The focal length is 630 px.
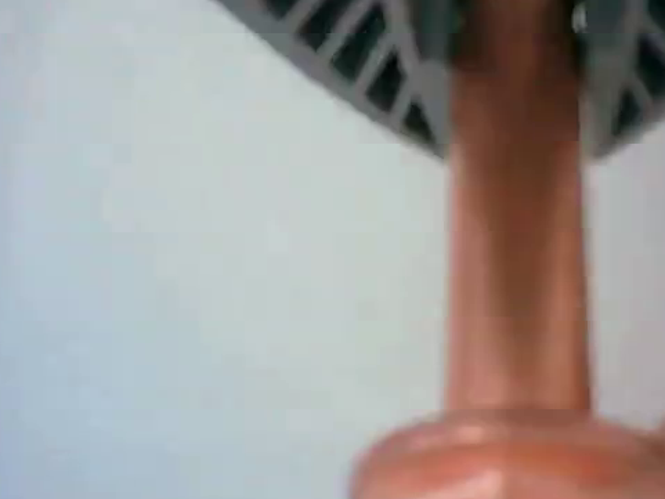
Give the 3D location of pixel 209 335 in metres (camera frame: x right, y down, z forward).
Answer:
(-0.025, 0.017, 0.127)

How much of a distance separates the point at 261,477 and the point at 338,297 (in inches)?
1.76

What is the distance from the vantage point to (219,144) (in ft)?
0.385

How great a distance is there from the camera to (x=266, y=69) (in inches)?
4.54

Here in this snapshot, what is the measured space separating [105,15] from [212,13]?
0.71 inches

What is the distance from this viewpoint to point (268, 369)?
0.131 m

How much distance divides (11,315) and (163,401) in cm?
3.4

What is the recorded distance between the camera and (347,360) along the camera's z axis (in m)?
0.133

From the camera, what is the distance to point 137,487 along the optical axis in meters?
0.135

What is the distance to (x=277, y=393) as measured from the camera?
133mm

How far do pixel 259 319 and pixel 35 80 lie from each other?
59 millimetres

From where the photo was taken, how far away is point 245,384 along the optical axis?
5.16 inches

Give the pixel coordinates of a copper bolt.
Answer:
(517, 292)

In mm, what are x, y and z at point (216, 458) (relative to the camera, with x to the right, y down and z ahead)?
(-25, 45, 135)

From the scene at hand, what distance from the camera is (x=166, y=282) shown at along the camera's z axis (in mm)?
123
